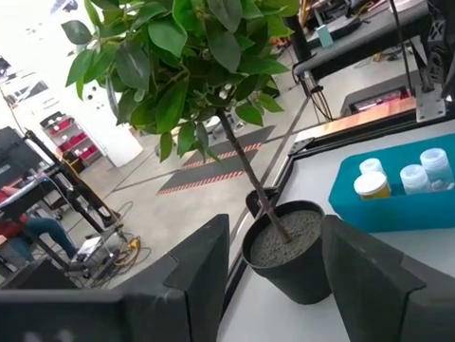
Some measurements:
Prompt: If the two were slid sideways, each keeping its distance from the camera, until they overlapped in the picture, which of the white cap at (371,181) or the potted plant would be partly hidden?
1: the potted plant
2: the white cap
Response: 2

Prompt: Suppose the picture is mirrored left-to-right. Is the potted plant then to the right or left of the white cap at (371,181)?
1: left
2: right
Response: 2

Prompt: To grab the white cap at (371,181) from the side while staying clear of the potted plant, approach from its left or right side, camera's view?
1: left
2: right
Response: 2

Prompt: For an observer way out past the potted plant and the white cap at (371,181), facing the camera, which would be the foreground object, the white cap at (371,181) or the potted plant?
1: the white cap
2: the potted plant
Response: 1

